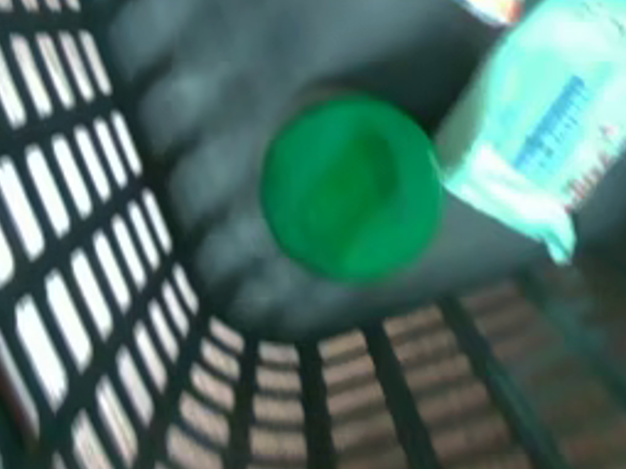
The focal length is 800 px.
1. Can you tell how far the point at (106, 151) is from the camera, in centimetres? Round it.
approx. 31cm
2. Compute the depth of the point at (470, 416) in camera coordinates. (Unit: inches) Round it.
approx. 11in
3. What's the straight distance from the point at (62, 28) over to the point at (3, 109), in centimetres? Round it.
approx. 8cm
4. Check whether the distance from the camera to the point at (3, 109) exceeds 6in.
yes
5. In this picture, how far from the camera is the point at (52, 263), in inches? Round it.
approx. 9in
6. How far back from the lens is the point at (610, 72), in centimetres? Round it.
approx. 33cm
